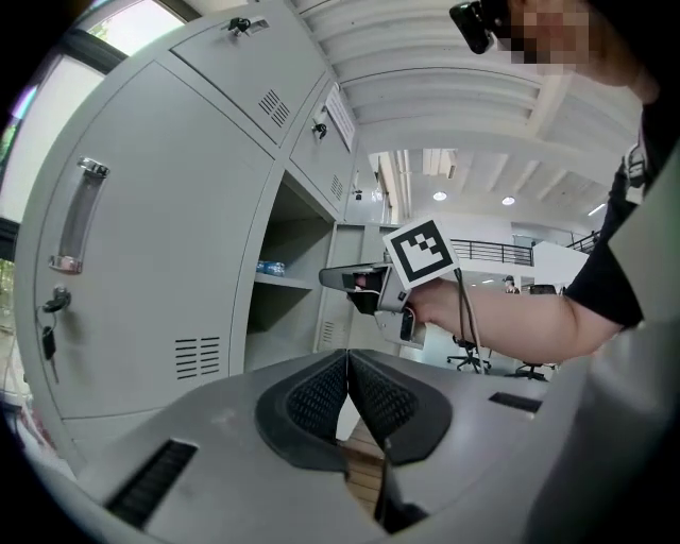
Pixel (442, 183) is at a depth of 4669 millimeters.
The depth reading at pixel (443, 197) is 5293 millimeters.
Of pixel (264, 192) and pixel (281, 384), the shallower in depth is pixel (281, 384).
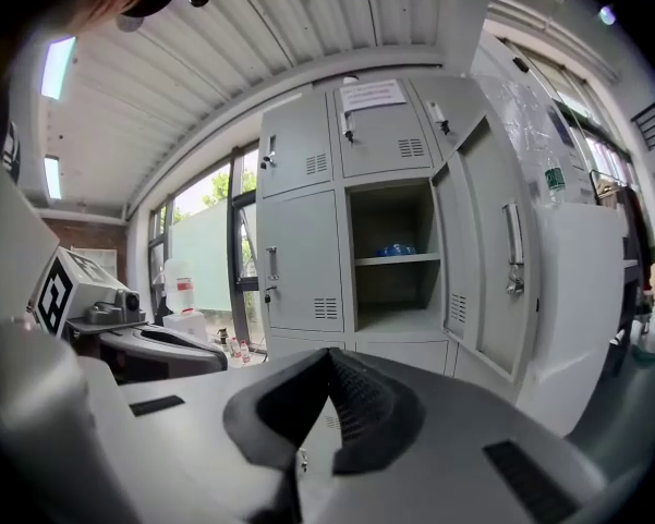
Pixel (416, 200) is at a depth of 603 millimeters.
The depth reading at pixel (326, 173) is 470 millimeters.
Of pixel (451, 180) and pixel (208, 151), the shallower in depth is pixel (451, 180).
